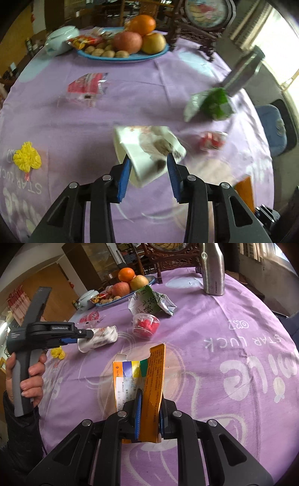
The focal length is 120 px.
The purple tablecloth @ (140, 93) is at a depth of 225 millimeters.
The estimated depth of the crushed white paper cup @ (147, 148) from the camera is 135 millimeters.
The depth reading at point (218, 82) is 330 millimeters.
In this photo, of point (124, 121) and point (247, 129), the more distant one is point (247, 129).
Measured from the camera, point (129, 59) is 240 millimeters away.
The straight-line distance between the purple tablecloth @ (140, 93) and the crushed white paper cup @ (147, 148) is 130 millimeters.
